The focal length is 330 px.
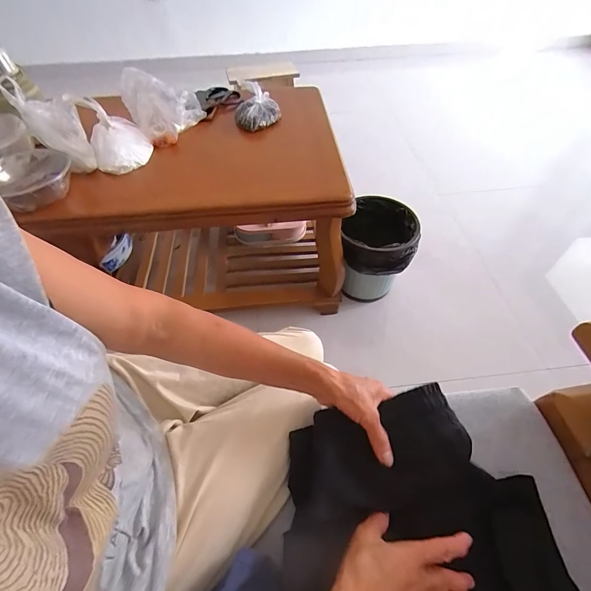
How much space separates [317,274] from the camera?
1.011 meters

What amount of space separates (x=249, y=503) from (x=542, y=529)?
1.036 feet

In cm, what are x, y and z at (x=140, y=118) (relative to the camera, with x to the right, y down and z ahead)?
(-36.1, -41.3, 76.8)

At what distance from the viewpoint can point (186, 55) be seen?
2043 mm

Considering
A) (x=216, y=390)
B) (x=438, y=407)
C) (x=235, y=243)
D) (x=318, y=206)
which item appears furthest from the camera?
(x=235, y=243)

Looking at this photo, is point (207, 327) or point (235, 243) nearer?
point (207, 327)

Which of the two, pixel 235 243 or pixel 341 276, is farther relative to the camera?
pixel 235 243

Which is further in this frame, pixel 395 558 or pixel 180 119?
pixel 180 119

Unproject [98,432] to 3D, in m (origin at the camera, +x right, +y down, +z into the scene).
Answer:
(-0.149, 0.104, 0.249)

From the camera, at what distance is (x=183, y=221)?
0.671 metres

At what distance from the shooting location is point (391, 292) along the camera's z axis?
109.7 cm

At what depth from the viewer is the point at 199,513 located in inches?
13.22

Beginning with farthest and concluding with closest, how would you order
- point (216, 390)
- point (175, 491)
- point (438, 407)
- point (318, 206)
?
1. point (318, 206)
2. point (216, 390)
3. point (438, 407)
4. point (175, 491)

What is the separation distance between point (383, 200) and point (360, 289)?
0.869ft

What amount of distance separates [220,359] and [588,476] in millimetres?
435

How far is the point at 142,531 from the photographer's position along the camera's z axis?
12.33 inches

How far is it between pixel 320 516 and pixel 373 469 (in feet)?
0.244

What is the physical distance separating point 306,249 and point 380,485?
2.635 ft

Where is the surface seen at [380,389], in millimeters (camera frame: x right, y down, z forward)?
(102, 113, 395)

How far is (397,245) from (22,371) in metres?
0.781

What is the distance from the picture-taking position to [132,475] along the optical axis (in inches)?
12.52

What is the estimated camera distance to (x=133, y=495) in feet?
1.019

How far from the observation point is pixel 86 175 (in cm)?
72.0
